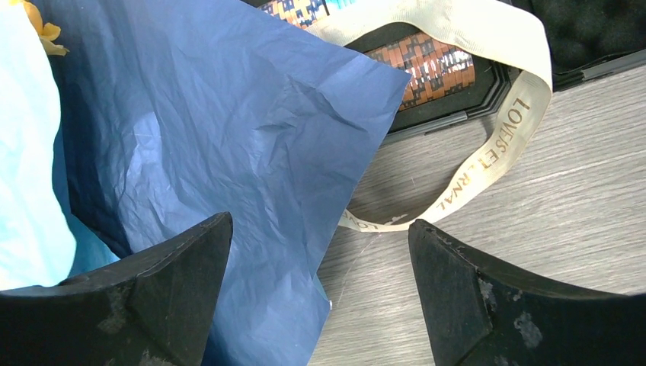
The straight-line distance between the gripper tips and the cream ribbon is 124 millimeters.
